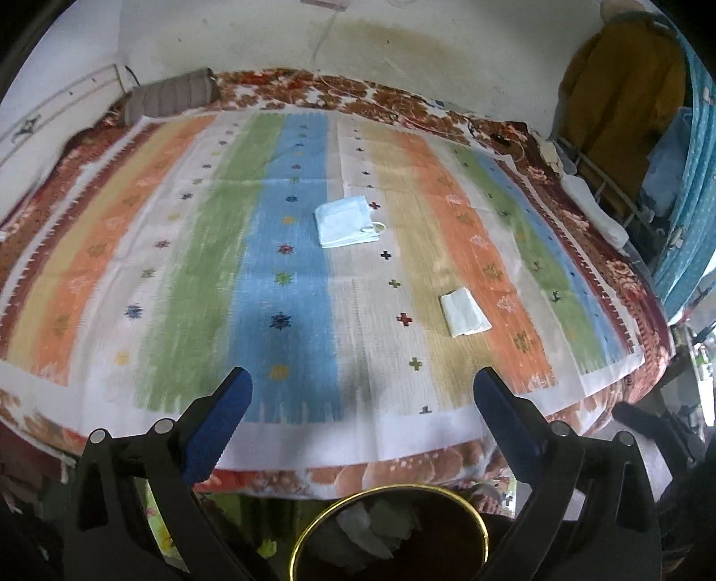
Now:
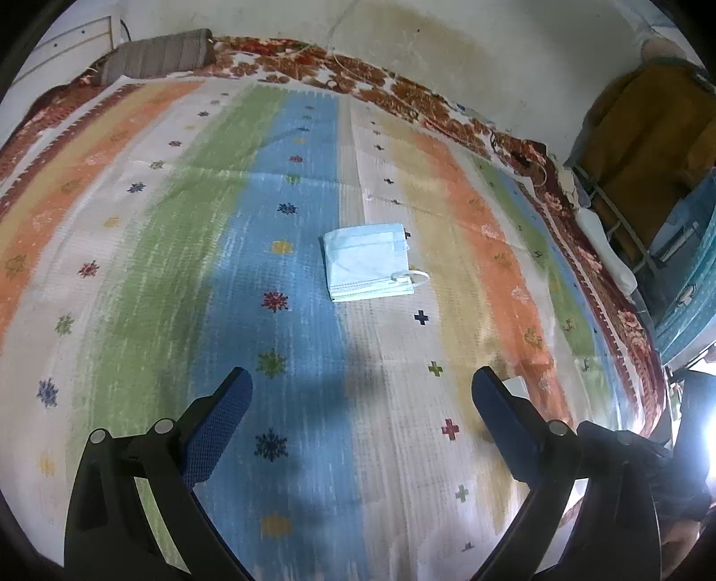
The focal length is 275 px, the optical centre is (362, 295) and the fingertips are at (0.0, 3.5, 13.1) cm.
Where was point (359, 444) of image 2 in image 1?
[336, 321]
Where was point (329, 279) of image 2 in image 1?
[320, 235]
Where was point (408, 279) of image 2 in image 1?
[372, 230]
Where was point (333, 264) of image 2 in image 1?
[321, 225]
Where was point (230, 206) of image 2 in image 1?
[254, 201]
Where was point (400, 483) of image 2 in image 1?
[364, 347]
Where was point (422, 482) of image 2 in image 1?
[381, 348]
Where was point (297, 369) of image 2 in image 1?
[298, 281]
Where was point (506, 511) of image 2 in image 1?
[461, 384]
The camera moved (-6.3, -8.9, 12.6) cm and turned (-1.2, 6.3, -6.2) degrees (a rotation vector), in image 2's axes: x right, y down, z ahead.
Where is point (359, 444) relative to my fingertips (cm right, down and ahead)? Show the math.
Match in image 1: (336, 321)
Lens distortion: too large to triangulate
Estimated depth ≈ 17.6 cm
Right of the camera ≈ -0.2 cm
Down from the camera ≈ 10.6 cm
From the fingertips = (right, down, depth) - fingertips = (-0.2, 10.6, 17.6) - (0.0, 3.5, 13.1) = (-0.2, 7.1, 4.5) cm
Between the fingers? no
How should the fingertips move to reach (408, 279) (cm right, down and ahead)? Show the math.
Match in image 1: (372, 230)
Lens distortion: small
With the camera's turn undone = (372, 230) rotated by (1.2, -6.3, 6.2) degrees = (349, 224)
Shift in x = 349 - 408 = -59 px
Pixels from centre = 349 - 362 = -13 px
Depth = (focal length · move right - pixels from centre · move ahead) / shift = (275 · (-6.3) - (-13) · 12.6) / (-59) = (-1732.5 - (-163.8)) / (-59) = -1568.7 / (-59) = 26.6 cm
Right of the camera = (x - centre x) · depth / focal length = (408 - 362) · 26.6 / 275 = 4.4 cm
Down from the camera = (y - centre y) · depth / focal length = (279 - 295) · 26.6 / 275 = -1.5 cm
From the fingertips = (right, down, depth) - fingertips = (4.4, -1.5, 26.6) - (0.0, 3.5, 13.1) = (4.4, -5.0, 13.5) cm
Between the fingers? no
